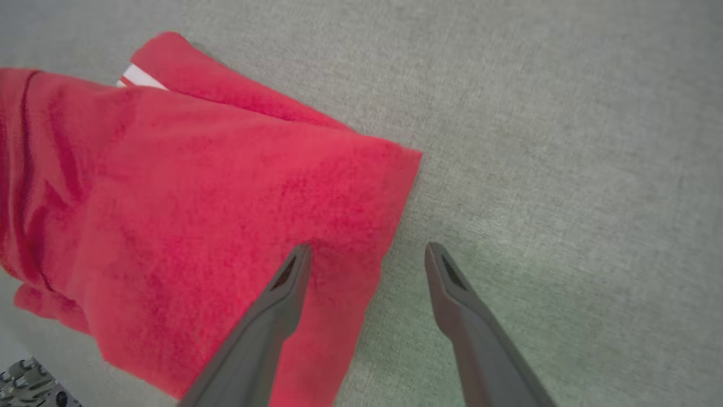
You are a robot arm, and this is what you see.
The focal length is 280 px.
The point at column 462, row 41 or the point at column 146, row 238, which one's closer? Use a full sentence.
Of the point at column 146, row 238 and the point at column 462, row 41, the lower depth value goes to the point at column 146, row 238.

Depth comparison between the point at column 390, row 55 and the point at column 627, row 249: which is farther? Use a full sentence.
Depth comparison of the point at column 390, row 55 and the point at column 627, row 249: the farther is the point at column 390, row 55.

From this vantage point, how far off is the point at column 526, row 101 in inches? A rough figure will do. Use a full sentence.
By my estimate, the point at column 526, row 101 is 6in from the camera.

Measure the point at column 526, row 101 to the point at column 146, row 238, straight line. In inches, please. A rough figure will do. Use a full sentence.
From the point at column 526, row 101 to the point at column 146, row 238 it is 8in.

